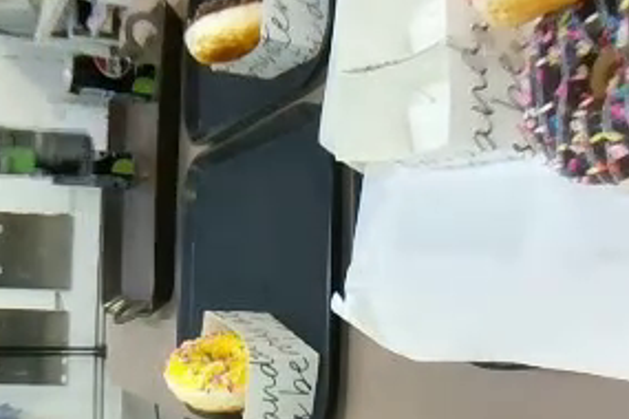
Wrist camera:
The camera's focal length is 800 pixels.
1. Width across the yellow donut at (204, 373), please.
57 mm
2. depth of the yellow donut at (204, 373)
595 mm
